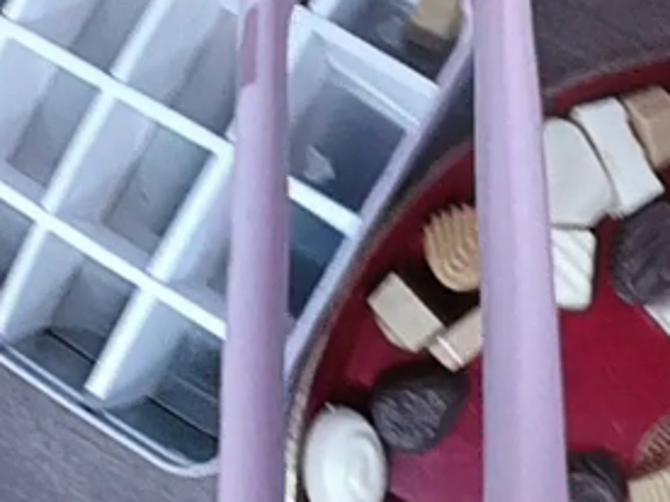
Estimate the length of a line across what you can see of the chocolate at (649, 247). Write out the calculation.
Physical span ≈ 3.2 cm
Endpoints: (642, 301), (656, 203)
Apparent span = √((656 − 642)² + (301 − 203)²) = 99 px
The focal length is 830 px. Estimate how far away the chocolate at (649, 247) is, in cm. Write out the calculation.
Depth = focal length × physical span ÷ apparent span = 830 × 3.2 ÷ 99 = 26.8 cm
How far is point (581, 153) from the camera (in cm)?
25.6
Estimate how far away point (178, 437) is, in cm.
25.5
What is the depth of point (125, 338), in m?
0.236
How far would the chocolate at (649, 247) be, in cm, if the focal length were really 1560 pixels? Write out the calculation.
Depth = focal length × physical span ÷ apparent span = 1560 × 3.2 ÷ 99 = 50.4 cm
